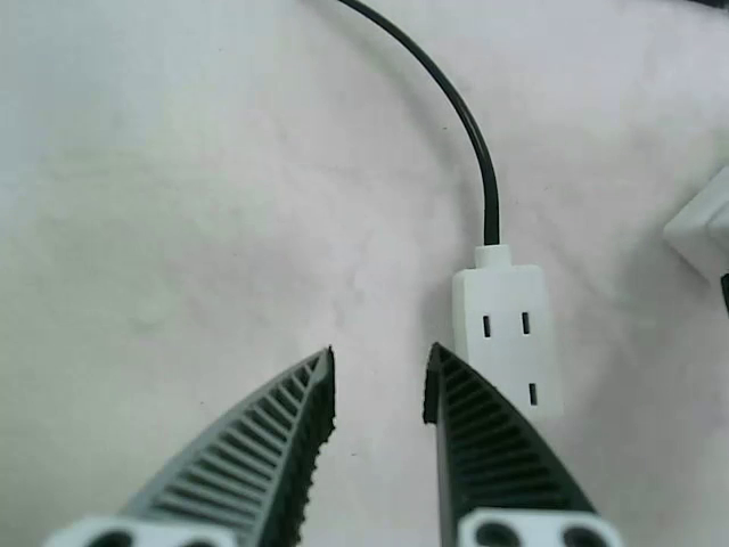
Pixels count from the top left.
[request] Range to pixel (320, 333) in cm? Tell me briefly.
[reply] Maybe 18.2 centimeters.
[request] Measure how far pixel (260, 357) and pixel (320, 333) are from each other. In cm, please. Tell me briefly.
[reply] Best guess: 2.3 centimeters.
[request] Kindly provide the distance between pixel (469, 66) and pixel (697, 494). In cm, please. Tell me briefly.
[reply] ~16.3 centimeters
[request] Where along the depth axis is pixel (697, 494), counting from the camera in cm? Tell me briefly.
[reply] Roughly 17.0 centimeters from the viewpoint.
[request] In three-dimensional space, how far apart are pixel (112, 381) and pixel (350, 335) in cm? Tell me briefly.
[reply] Around 8.9 centimeters, point to point.
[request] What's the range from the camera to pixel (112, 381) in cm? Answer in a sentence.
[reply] It's 18.8 centimeters away.
